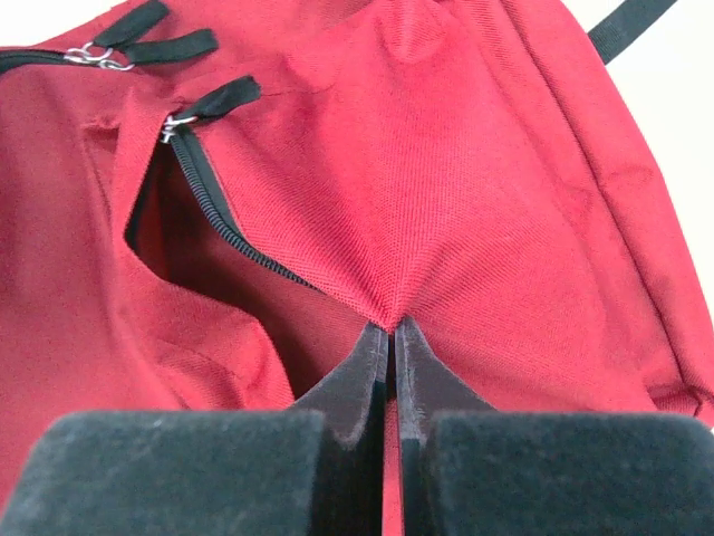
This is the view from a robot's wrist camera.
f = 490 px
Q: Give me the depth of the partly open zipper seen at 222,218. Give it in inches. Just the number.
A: 6.5
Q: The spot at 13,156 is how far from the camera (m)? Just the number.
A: 0.239
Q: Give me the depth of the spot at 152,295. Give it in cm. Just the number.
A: 19.5
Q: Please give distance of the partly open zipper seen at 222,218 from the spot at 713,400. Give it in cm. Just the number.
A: 21.7
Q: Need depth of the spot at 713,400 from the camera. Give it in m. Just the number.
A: 0.198
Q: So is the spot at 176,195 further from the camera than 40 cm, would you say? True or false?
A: False
